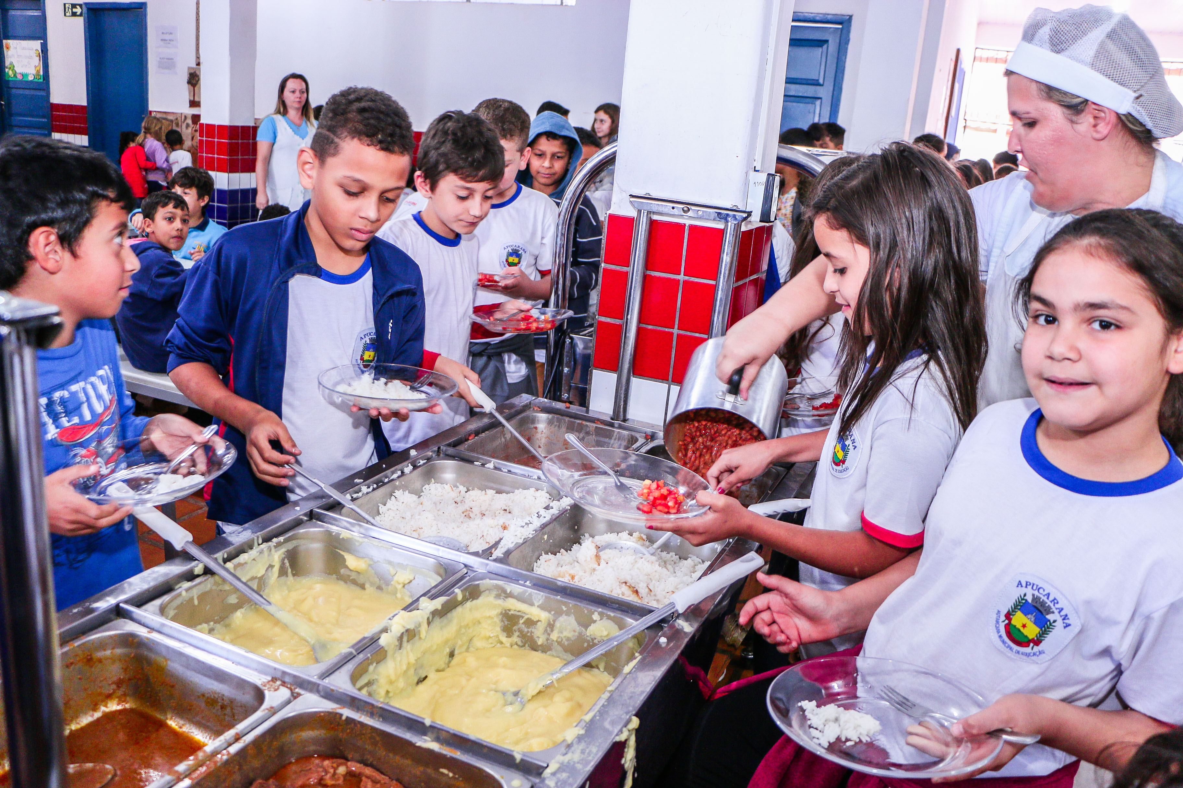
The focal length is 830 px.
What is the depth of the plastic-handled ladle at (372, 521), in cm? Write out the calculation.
Edge pixels: (296, 472), (464, 552)
True size across the view ≈ 35.3 cm
Size in the image = √((464 − 296)² + (552 − 472)²) = 186 px
Depth = focal length × true size ÷ size in the image = 830 × 35.3 ÷ 186 = 157.5 cm
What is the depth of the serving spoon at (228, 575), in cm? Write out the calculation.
Edge pixels: (135, 508), (333, 656)
True size across the view ≈ 38.3 cm
Size in the image = √((333 − 135)² + (656 − 508)²) = 247 px
Depth = focal length × true size ÷ size in the image = 830 × 38.3 ÷ 247 = 128.7 cm
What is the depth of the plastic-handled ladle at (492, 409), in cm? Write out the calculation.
Edge pixels: (467, 383), (544, 460)
True size across the view ≈ 25.1 cm
Size in the image = √((544 − 467)² + (460 − 383)²) = 109 px
Depth = focal length × true size ÷ size in the image = 830 × 25.1 ÷ 109 = 191.1 cm
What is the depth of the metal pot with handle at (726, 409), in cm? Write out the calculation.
Edge pixels: (724, 337), (675, 460)
True size across the view ≈ 29.2 cm
Size in the image = √((724 − 675)² + (460 − 337)²) = 132 px
Depth = focal length × true size ÷ size in the image = 830 × 29.2 ÷ 132 = 183.6 cm
